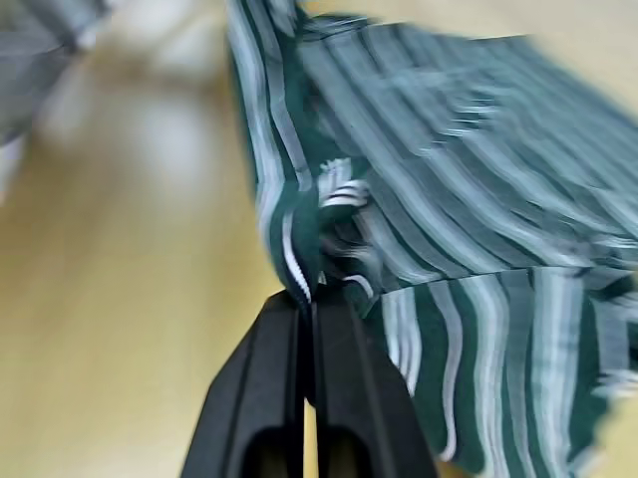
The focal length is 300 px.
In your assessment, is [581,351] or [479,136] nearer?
[581,351]

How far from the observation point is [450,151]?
8.88 inches

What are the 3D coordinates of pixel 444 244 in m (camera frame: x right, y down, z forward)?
(0.074, -0.007, 0.178)

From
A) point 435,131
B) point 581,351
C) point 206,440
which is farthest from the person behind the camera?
point 435,131

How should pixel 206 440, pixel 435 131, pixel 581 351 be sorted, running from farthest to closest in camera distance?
pixel 435 131 → pixel 581 351 → pixel 206 440

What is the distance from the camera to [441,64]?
0.289 meters

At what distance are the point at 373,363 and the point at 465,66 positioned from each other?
1.087ft

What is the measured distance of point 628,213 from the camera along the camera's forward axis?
0.202 m

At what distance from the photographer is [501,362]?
149 millimetres

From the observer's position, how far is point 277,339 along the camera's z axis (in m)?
0.068

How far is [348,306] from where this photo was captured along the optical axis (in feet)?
0.253

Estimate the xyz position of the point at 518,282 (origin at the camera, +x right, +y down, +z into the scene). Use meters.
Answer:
(0.111, 0.015, 0.169)

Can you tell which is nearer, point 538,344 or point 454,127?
point 538,344

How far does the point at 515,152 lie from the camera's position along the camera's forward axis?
232 millimetres

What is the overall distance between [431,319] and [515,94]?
0.248 m

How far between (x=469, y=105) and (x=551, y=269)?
0.165m

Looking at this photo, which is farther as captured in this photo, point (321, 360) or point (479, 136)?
point (479, 136)

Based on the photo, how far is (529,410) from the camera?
141 millimetres

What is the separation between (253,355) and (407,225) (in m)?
0.141

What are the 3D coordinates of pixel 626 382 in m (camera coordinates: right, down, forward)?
(0.149, 0.062, 0.144)

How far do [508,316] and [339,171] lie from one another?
0.414 feet

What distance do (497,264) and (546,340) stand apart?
45 millimetres

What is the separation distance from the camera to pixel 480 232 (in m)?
0.185
